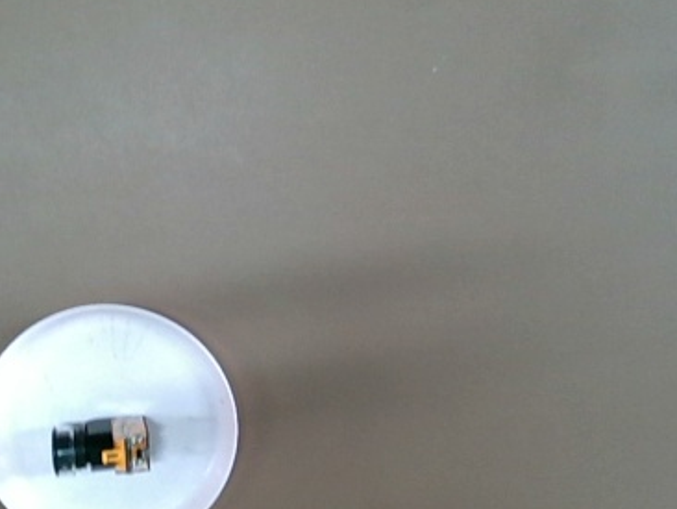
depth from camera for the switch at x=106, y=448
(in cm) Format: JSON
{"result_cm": 46.8}
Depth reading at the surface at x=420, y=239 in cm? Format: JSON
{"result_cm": 53.6}
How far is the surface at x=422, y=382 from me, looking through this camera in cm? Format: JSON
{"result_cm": 54.6}
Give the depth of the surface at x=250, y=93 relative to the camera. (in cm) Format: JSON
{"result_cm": 50.3}
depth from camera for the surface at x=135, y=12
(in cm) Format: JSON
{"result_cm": 48.3}
